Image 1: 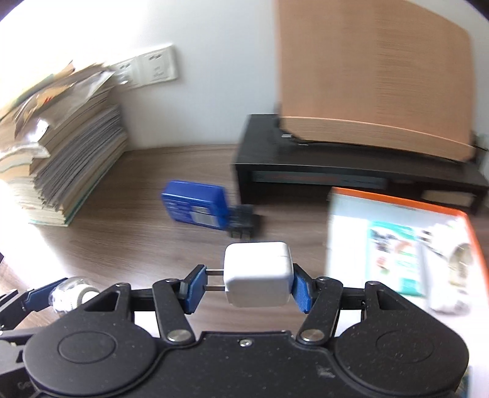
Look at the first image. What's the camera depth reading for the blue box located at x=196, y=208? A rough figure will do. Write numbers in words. Twelve inches.
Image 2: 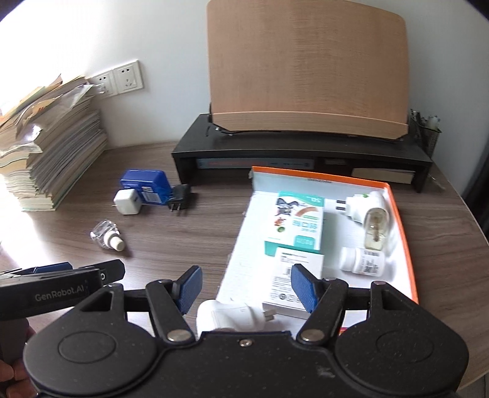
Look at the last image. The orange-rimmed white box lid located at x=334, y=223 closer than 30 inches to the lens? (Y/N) Y.
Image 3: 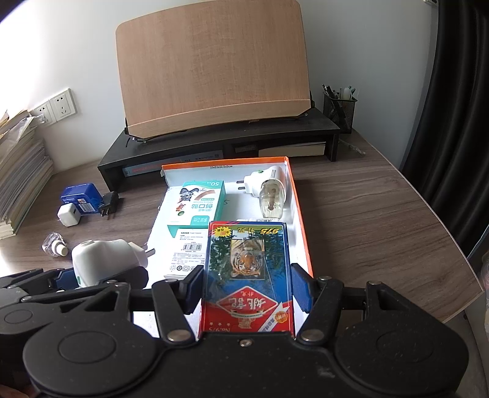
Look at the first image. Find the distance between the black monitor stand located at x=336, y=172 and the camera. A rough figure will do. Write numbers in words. Eleven inches.
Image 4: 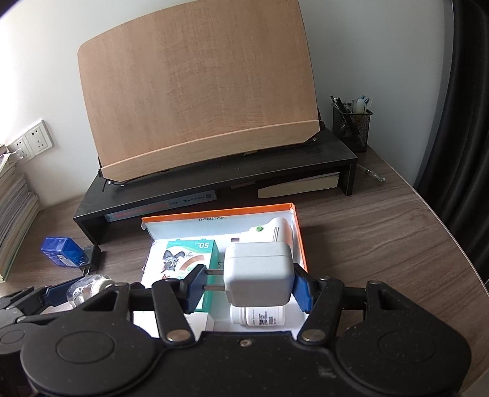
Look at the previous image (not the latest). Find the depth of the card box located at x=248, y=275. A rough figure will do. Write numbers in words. Five inches.
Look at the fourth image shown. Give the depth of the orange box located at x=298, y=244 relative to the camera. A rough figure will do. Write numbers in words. Ten inches.
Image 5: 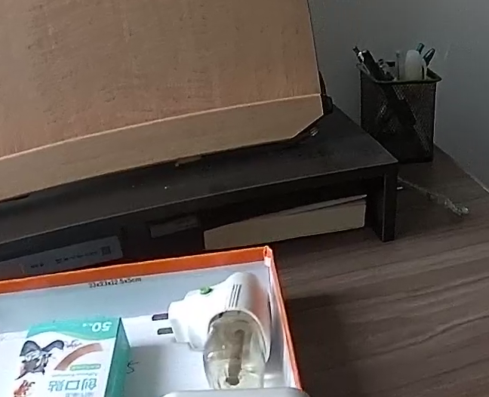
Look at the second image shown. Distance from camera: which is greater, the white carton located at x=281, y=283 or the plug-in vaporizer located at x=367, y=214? The plug-in vaporizer.
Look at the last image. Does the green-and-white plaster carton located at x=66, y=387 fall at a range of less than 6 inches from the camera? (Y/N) N.
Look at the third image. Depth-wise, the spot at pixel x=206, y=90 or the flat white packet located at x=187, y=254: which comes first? The flat white packet located at x=187, y=254.
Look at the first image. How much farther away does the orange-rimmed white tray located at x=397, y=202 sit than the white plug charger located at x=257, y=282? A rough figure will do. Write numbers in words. Six inches.
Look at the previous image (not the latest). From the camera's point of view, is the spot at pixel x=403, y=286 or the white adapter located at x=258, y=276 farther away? The spot at pixel x=403, y=286.
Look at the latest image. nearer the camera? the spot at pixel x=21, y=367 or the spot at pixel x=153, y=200 The spot at pixel x=21, y=367.
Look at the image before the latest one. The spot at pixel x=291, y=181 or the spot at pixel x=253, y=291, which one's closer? The spot at pixel x=253, y=291.
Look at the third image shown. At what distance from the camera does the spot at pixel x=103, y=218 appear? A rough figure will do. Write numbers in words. Fifteen inches.
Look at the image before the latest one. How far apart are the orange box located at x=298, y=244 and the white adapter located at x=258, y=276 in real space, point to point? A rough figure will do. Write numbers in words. Six inches.
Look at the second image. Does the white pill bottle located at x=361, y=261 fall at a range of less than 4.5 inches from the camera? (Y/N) N.
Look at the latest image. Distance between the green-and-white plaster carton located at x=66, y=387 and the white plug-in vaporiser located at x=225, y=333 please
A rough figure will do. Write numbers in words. Four inches.
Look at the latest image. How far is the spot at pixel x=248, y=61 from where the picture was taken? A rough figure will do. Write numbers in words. Nineteen inches.
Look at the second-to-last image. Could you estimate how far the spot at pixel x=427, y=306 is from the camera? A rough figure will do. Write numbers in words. Eight inches.
